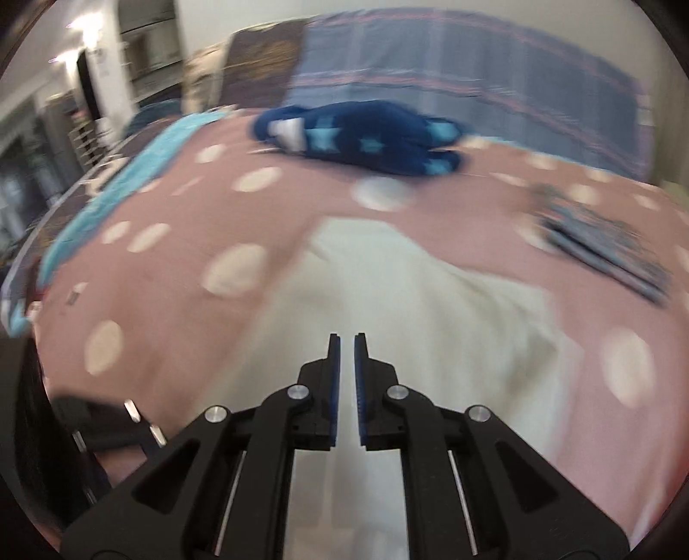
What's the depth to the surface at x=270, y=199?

32.7 cm.

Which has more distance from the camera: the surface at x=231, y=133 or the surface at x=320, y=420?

The surface at x=231, y=133.

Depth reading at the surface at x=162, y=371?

17.6 cm.

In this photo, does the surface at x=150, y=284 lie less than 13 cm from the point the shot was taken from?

No.

